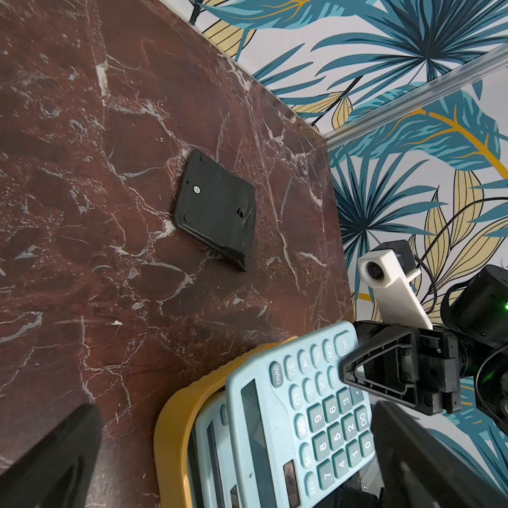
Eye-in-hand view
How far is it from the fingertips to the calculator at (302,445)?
15.3 centimetres.

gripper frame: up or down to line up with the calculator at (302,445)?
Down.

